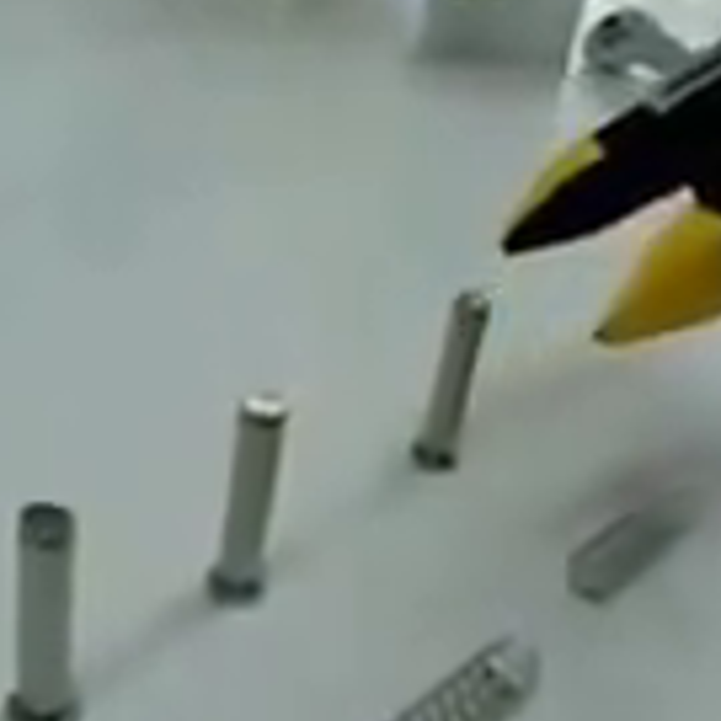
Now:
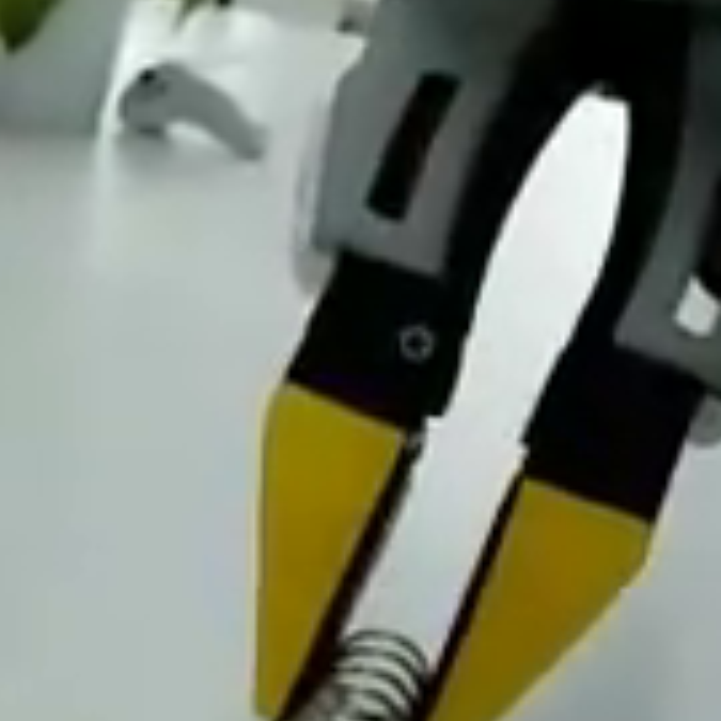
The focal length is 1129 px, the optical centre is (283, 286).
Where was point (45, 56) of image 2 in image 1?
out of view
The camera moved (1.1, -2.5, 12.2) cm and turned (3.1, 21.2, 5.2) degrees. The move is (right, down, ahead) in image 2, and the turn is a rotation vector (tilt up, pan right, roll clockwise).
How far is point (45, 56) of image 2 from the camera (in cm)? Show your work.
Same point in image 1: out of view, so can't triangulate
Depth by eye ≈ 78.3 cm
